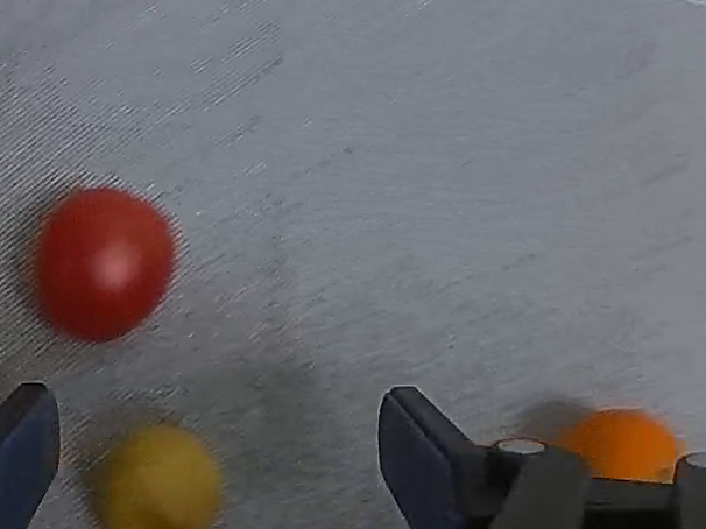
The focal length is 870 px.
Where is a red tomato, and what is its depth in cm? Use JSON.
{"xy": [107, 248], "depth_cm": 18.2}
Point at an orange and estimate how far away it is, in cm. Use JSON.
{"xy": [626, 443], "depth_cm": 18.5}
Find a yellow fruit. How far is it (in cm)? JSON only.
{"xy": [160, 480], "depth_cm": 16.7}
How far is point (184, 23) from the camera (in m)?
0.24
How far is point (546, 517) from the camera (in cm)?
8.2
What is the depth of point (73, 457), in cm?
18.5
